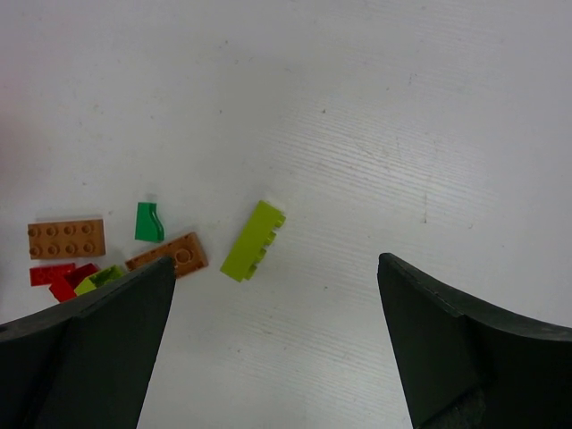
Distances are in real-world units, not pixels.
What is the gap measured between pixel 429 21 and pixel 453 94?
0.208 ft

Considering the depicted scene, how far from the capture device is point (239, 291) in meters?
0.303

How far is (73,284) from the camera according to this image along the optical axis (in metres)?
0.277

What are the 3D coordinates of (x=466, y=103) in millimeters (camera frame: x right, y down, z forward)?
(146, -93, 287)

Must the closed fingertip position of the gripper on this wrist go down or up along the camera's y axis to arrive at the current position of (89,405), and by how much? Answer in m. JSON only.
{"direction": "down", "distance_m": 0.027}

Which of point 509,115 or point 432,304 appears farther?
point 509,115

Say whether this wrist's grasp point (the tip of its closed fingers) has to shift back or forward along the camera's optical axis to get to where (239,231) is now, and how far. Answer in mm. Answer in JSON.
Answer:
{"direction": "forward", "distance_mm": 152}

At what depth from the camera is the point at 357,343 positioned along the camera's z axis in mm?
299

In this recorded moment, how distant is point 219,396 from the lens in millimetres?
308

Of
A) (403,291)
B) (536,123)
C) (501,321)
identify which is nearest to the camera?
(501,321)

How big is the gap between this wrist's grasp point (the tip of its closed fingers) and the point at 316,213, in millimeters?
153

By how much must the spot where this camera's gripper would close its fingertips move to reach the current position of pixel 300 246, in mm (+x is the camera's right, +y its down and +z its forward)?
(16, 5, 150)

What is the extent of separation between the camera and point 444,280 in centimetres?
29.3

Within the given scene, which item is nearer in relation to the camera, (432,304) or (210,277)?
(432,304)

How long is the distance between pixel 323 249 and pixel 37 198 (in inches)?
10.14

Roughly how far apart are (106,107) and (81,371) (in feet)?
0.917

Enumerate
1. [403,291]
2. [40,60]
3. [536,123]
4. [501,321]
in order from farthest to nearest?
[40,60] → [536,123] → [403,291] → [501,321]

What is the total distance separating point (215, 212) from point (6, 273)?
0.200 m

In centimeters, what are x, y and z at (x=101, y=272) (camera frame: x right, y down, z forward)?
(-14.9, 4.4, 28.0)

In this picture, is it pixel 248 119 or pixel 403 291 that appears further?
pixel 248 119

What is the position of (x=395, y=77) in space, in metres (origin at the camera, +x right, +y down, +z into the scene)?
(0.089, -0.115, 0.290)

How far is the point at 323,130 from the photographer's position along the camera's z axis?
0.295 meters

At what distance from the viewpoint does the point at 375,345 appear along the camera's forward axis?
298mm

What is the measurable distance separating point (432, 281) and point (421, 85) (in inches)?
9.14

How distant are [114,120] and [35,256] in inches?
5.32

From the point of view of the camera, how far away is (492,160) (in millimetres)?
287

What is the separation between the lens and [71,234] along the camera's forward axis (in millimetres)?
299
